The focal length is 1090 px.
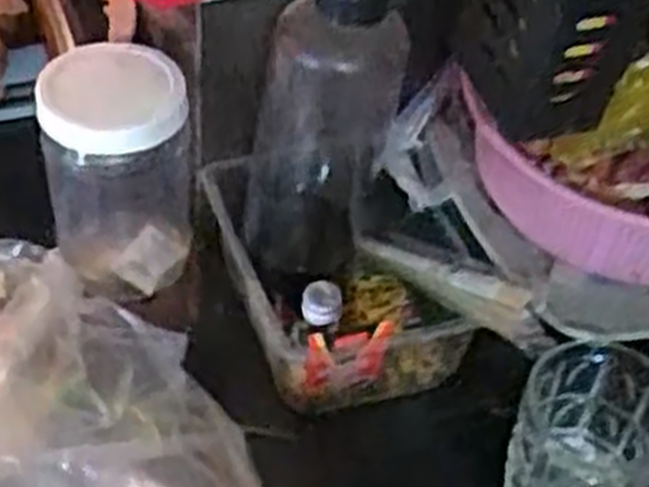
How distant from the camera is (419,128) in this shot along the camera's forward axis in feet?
2.29

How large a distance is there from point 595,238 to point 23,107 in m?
0.47

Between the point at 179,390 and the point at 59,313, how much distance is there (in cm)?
9.0

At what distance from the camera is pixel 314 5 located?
1.933ft

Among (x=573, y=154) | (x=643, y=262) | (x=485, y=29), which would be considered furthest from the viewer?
(x=573, y=154)

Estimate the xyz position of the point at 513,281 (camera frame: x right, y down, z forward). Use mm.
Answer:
(108, 22, 630)

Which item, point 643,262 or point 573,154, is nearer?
point 643,262

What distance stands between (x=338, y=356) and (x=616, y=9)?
9.95 inches

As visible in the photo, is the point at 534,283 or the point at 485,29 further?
the point at 534,283

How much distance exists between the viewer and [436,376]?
2.287 feet

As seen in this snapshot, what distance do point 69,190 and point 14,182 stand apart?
0.25 metres

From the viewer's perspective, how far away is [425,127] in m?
0.70

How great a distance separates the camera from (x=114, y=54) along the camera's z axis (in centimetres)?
67.5

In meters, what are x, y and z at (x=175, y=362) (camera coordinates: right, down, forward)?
(-0.094, 0.075, 0.682)

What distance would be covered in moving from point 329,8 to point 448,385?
258mm

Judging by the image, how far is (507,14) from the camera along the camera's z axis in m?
0.51

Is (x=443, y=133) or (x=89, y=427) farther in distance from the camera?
(x=443, y=133)

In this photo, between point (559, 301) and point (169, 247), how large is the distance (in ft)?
0.88

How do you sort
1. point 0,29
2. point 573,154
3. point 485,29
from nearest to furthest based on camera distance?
1. point 485,29
2. point 573,154
3. point 0,29

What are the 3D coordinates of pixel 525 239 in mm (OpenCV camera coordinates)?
(119, -2, 655)

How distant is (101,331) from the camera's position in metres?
0.68

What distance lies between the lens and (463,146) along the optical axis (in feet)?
2.29

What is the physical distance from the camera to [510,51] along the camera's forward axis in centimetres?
51.2
